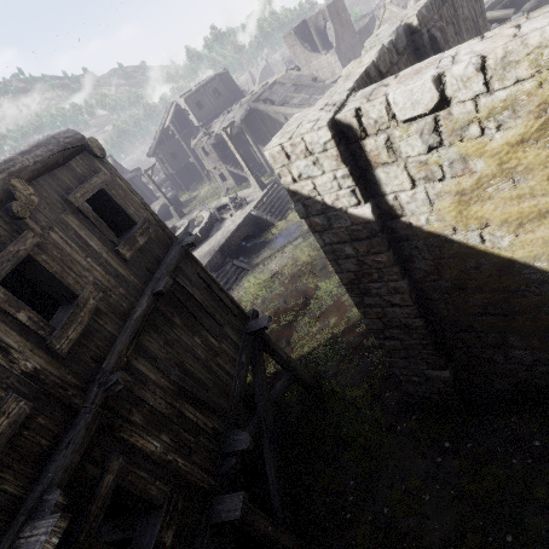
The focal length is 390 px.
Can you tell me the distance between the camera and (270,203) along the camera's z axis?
26.8 meters

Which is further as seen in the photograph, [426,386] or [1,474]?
[426,386]

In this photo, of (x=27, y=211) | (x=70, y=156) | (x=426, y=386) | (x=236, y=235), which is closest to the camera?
(x=27, y=211)

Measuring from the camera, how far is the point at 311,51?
49.0m

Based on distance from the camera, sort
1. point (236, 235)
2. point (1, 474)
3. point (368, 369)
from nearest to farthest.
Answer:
point (1, 474) → point (368, 369) → point (236, 235)

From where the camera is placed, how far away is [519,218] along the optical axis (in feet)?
17.4

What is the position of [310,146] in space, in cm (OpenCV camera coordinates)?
(55, -188, 593)

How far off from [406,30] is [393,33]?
2.90 ft

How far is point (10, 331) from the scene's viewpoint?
5157 mm

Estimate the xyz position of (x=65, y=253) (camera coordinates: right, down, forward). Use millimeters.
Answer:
(-3297, -305, 6406)

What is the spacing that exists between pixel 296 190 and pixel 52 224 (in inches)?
155

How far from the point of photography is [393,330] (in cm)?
792

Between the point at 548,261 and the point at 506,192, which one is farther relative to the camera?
the point at 548,261

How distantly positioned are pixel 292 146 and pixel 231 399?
524 cm

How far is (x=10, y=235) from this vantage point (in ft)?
18.9

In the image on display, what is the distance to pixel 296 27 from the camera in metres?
50.9

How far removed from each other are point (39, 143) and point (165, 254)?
9.51 feet

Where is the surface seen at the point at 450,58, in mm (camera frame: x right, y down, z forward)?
(2175, -2629, 4843)

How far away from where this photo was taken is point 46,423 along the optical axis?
5.00 m

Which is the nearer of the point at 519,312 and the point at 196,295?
the point at 519,312

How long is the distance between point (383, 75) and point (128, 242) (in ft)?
19.0

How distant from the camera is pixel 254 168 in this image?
37739 millimetres

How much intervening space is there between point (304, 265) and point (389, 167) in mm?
13911
